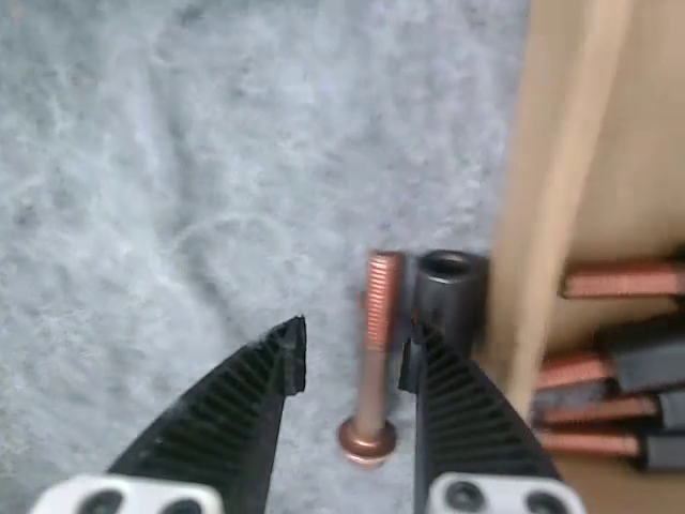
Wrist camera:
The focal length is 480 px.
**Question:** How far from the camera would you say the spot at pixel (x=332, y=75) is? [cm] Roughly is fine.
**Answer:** 12 cm from the camera.

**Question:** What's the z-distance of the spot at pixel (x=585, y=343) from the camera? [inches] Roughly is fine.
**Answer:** Close to 6 in.

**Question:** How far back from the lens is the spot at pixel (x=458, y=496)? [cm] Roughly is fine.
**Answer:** Somewhere near 8 cm.

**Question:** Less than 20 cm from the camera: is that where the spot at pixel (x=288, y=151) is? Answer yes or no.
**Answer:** Yes.

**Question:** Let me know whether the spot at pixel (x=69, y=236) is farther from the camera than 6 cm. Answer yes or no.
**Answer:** Yes.

